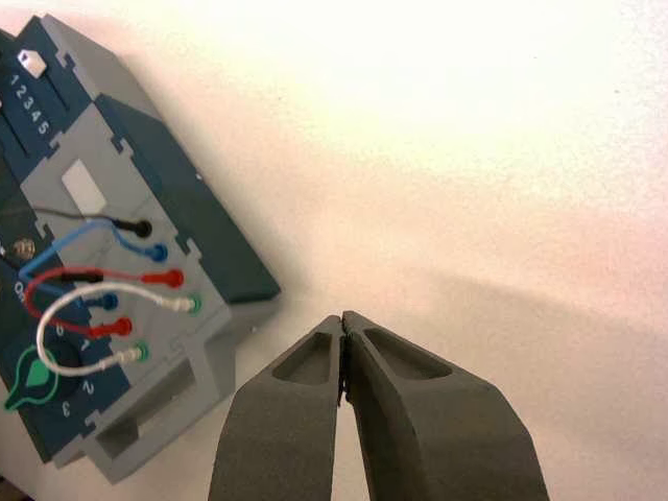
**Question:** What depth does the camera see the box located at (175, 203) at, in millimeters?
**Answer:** Depth: 309 mm.

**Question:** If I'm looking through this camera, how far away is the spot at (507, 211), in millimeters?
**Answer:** Somewhere near 316 mm.

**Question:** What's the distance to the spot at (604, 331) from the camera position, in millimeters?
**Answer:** Somewhere near 294 mm.

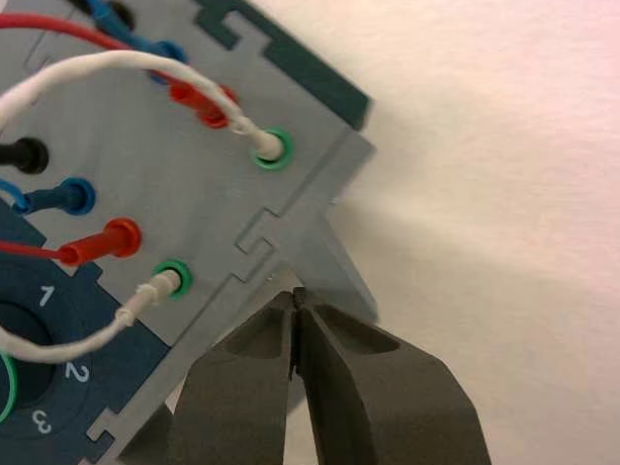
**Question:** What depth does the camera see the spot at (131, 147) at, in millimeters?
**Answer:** Depth: 139 mm.

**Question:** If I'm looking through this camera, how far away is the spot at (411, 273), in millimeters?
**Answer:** Somewhere near 217 mm.

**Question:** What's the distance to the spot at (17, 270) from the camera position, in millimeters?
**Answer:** Somewhere near 148 mm.

